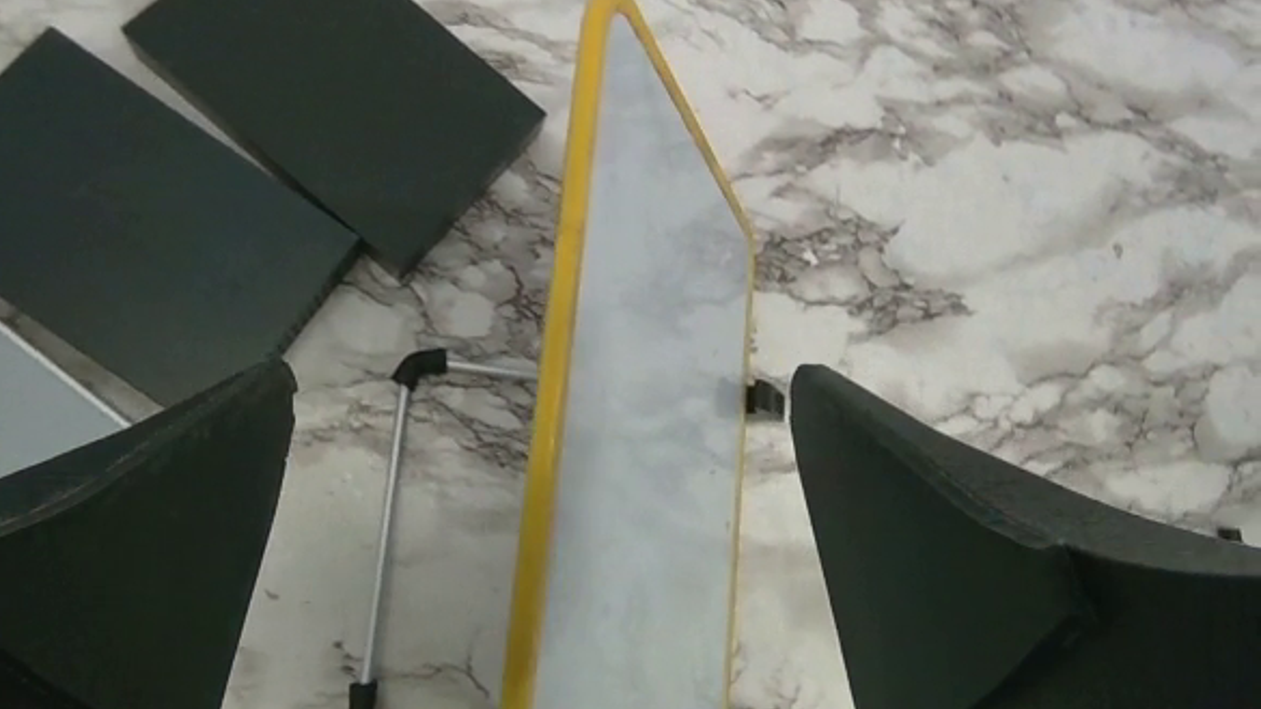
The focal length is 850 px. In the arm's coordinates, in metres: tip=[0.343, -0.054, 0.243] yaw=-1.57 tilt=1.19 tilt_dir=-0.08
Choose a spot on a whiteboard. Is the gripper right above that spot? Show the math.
Whiteboard: at (602, 477)
Spot straight below the gripper: (455, 478)
Gap right in the picture ~ 0.025 m
Gap up in the picture ~ -0.011 m
Picture right, in the arm's axes = (cos(yaw), sin(yaw)) = (cos(-1.57), sin(-1.57)) = (0.001, -1.000)
Picture up, in the arm's axes = (-sin(yaw), cos(yaw)) = (1.000, 0.001)
Move = gap right * picture right + gap up * picture up = 0.025 * (0.001, -1.000) + (-0.011) * (1.000, 0.001) = (-0.011, -0.025) m
New position = tip + move = (0.343, -0.054) + (-0.011, -0.025) = (0.332, -0.079) m
Length of the move = sqrt((-0.011)**2 + (-0.025)**2) = 0.027 m
Lined up (within 0.02 m)? 0.027 >= 0.02, so no
